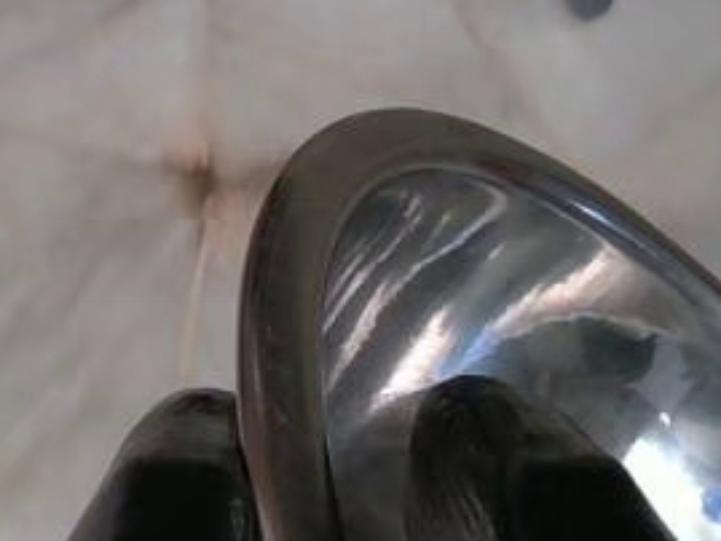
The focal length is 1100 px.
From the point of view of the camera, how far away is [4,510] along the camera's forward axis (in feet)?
2.089

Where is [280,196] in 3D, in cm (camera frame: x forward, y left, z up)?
(11.6, 0.9, 0.8)

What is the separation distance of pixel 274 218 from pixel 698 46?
79.6cm

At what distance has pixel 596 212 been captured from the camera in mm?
182

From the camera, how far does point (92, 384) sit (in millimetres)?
667

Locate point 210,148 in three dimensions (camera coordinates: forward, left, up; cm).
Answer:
(72.6, 10.0, 8.1)

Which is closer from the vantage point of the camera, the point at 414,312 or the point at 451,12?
the point at 414,312

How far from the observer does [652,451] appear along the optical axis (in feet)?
0.656

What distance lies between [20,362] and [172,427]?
61.0cm

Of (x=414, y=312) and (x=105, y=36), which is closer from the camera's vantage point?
(x=414, y=312)

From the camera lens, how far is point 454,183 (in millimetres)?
152

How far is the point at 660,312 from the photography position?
0.197m

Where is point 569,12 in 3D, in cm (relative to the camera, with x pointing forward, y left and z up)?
(82.9, -15.1, 18.8)

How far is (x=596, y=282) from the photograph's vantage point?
7.38 inches

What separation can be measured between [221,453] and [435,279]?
0.081m

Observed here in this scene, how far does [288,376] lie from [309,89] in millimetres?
680

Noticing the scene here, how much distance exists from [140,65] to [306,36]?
4.65 inches

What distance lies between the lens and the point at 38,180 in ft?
2.277

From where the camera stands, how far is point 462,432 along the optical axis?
0.285ft

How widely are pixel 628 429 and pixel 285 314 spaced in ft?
0.384
